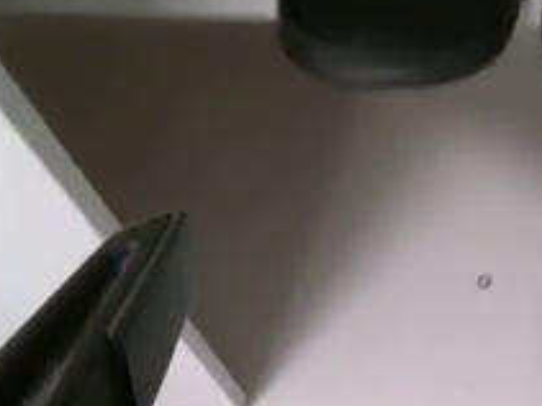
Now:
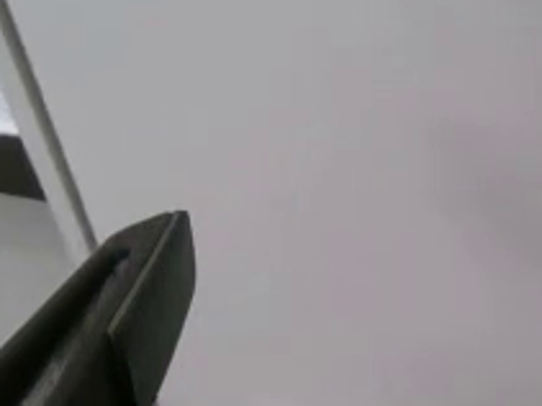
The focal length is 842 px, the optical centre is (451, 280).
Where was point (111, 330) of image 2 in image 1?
on the gripper
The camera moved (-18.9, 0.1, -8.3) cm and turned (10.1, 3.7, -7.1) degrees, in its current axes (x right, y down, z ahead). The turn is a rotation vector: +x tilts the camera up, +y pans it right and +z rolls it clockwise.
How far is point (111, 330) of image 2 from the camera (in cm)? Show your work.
In image 1: it moves with the camera, so can't triangulate
Estimated depth: about 9.9 cm
